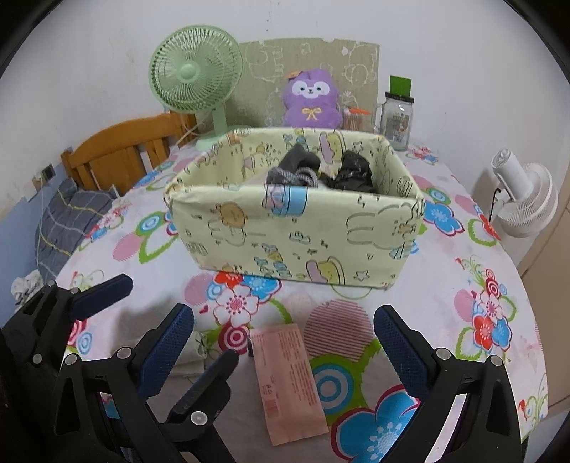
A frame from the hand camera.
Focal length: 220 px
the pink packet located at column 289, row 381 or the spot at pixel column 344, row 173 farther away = spot at pixel column 344, row 173
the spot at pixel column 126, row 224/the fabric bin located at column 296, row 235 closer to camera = fabric bin located at column 296, row 235
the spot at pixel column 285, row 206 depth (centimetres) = 13.9
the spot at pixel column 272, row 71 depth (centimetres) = 47.3
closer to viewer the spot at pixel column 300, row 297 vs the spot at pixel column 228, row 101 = spot at pixel column 300, row 297
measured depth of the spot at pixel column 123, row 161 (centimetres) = 69.8
